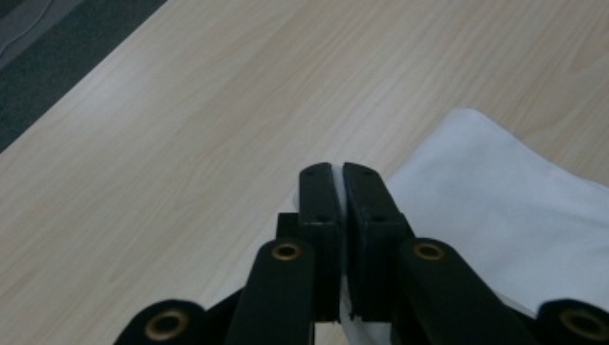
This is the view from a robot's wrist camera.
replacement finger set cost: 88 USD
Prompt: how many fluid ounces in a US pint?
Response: There are 16 US fluid ounces in a US pint.

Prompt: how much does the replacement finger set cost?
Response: The replacement finger set costs 88 USD.

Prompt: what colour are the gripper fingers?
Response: The gripper fingers are black.

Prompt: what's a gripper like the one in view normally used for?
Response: grasping and holding objects

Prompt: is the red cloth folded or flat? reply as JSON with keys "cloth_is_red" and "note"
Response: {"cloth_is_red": false, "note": "The cloth in view is white, not red."}

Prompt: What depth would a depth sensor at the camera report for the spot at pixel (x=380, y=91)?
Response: It's 30.3 cm away.

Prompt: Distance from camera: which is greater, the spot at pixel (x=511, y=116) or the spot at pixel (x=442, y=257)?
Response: The spot at pixel (x=511, y=116) is farther.

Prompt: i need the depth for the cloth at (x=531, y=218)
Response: Maybe 23.5 cm.

